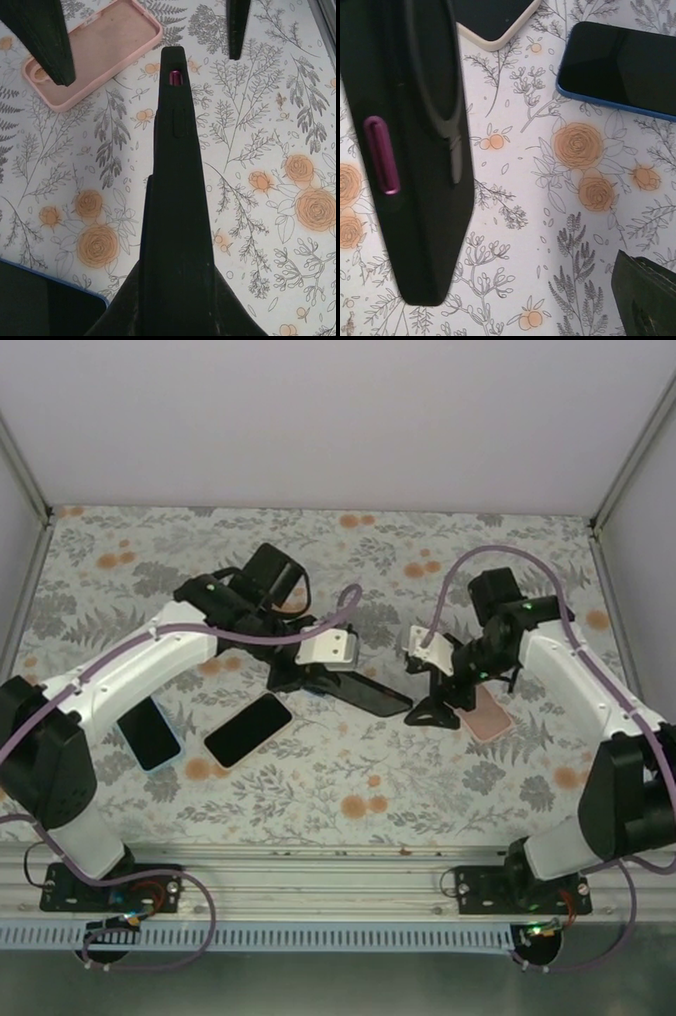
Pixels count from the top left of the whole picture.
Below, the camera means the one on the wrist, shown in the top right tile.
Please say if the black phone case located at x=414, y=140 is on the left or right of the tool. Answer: left
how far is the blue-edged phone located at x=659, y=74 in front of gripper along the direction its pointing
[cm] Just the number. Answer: 17.9
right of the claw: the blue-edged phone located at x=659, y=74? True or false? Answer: True.
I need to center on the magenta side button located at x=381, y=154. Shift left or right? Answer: left
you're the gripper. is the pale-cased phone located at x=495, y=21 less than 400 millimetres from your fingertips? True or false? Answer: True.
